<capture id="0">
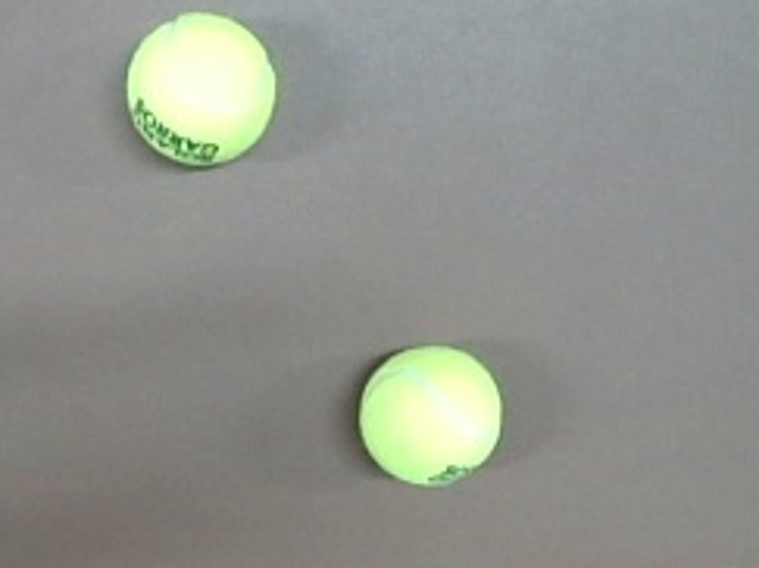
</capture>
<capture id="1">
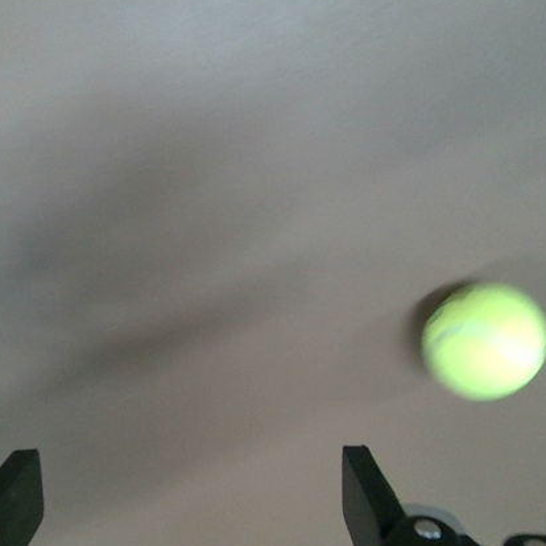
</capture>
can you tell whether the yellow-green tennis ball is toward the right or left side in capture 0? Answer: Left.
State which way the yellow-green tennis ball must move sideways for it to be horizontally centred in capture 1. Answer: Left.
